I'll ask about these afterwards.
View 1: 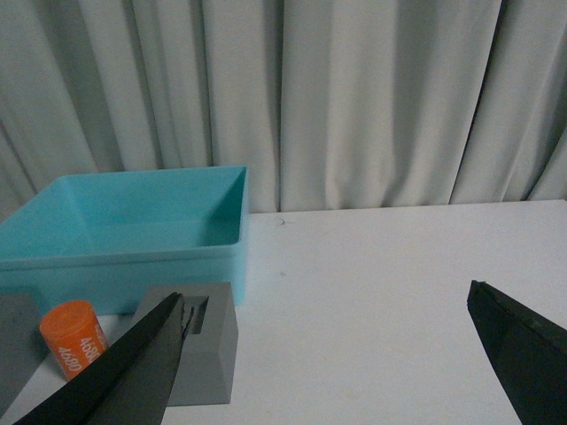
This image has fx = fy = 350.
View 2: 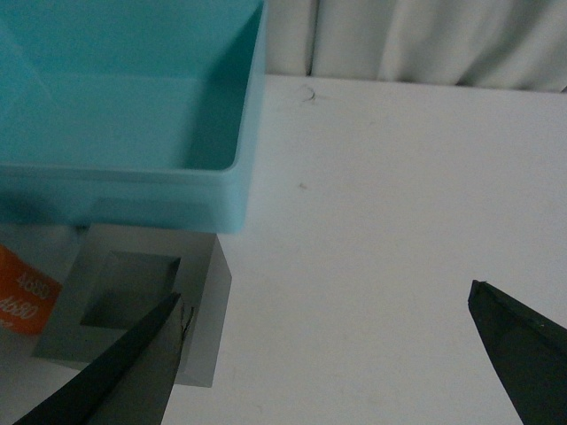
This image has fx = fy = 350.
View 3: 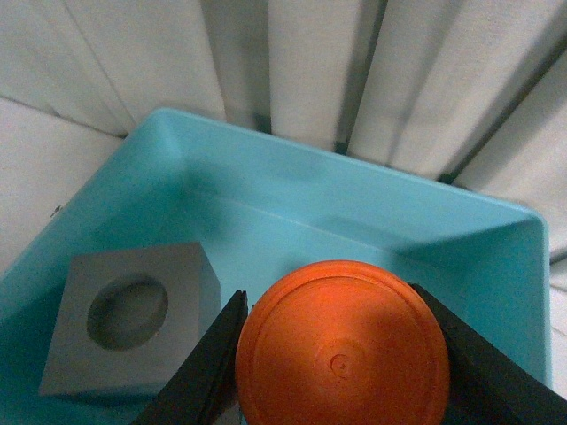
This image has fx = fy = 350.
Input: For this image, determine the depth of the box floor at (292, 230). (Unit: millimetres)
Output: 360
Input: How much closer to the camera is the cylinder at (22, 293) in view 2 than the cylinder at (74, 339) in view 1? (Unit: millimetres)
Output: 85
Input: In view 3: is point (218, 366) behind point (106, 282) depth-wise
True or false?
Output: False
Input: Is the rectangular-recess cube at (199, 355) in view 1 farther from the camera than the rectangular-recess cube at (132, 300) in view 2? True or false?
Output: True
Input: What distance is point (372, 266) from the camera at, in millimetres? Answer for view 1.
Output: 523
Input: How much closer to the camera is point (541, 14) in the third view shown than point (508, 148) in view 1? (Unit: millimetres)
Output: 433
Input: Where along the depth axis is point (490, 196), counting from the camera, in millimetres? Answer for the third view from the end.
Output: 657
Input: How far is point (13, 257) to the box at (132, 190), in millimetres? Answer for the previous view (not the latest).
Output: 91
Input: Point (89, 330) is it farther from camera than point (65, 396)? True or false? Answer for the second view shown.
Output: True
